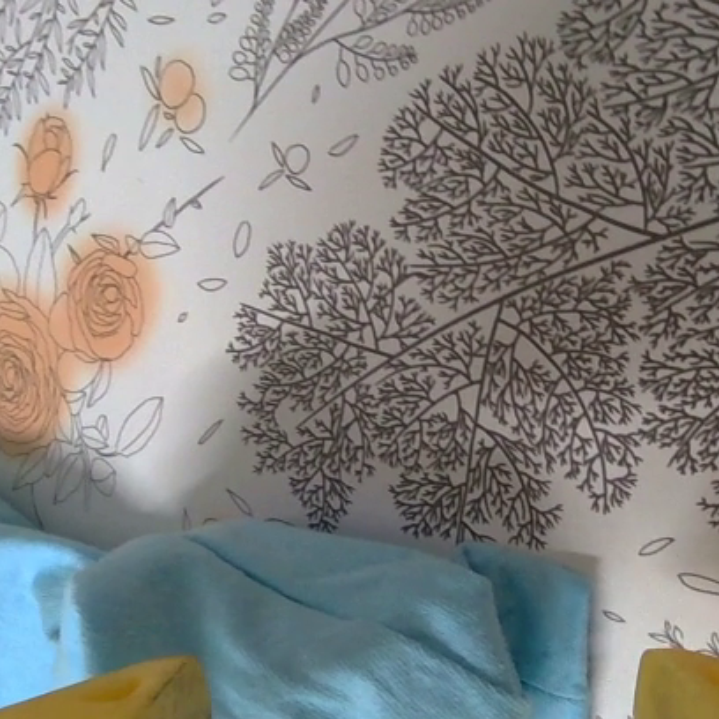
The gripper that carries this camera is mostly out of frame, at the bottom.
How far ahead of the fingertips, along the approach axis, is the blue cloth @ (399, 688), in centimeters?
0.9 cm
